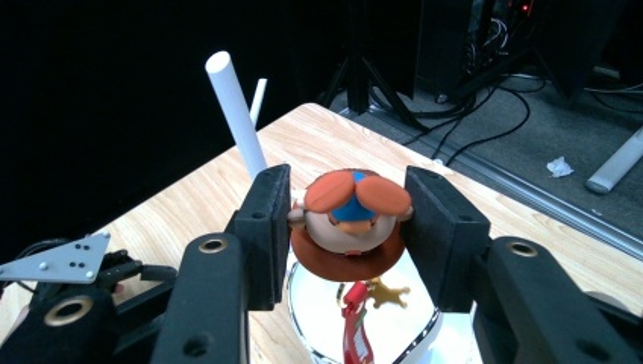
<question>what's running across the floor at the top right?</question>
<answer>black cables</answer>
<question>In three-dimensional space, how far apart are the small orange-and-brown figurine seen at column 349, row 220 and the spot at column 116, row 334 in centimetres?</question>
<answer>5.9 centimeters.</answer>
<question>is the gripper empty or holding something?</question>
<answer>holding something</answer>
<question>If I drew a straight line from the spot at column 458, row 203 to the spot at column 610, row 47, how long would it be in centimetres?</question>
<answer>219.3 centimeters.</answer>
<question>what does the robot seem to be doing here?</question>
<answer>it's holding a small toy figure over a white round container with other little items in it.</answer>
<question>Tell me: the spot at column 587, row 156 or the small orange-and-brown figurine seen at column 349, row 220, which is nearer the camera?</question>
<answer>The small orange-and-brown figurine seen at column 349, row 220.</answer>
